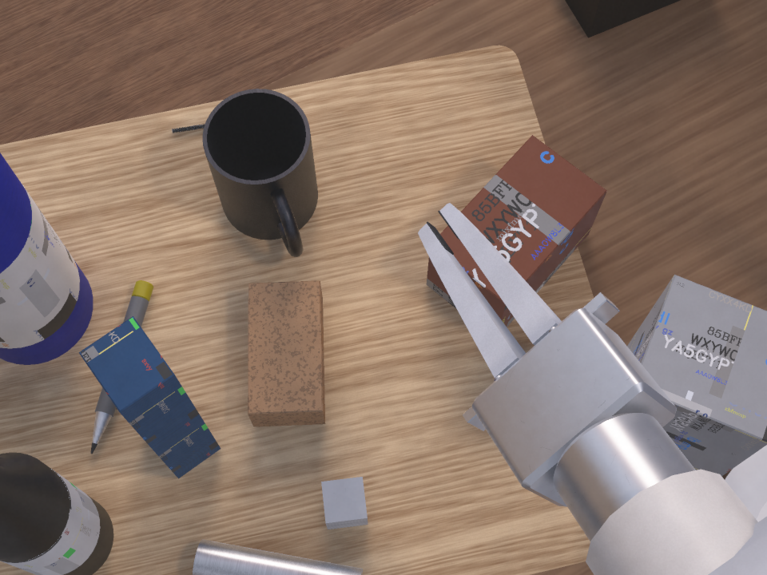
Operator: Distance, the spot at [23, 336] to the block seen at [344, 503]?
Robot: about 24.6 cm
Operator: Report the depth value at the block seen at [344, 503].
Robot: about 75.4 cm
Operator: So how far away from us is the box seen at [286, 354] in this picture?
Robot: about 78.1 cm
